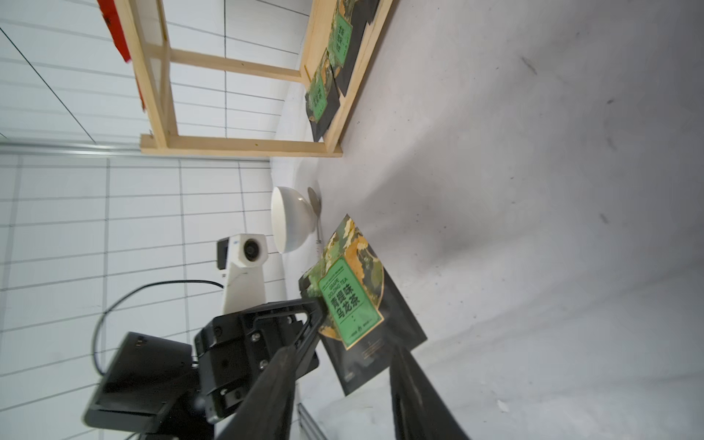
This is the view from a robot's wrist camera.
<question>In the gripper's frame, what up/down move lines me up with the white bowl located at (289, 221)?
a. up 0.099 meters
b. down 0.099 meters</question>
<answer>b</answer>
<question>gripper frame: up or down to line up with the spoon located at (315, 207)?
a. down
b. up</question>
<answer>a</answer>
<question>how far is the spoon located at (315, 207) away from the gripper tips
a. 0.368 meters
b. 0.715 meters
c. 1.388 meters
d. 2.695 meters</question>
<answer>a</answer>
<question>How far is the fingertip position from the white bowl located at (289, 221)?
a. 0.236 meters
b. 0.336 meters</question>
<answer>b</answer>
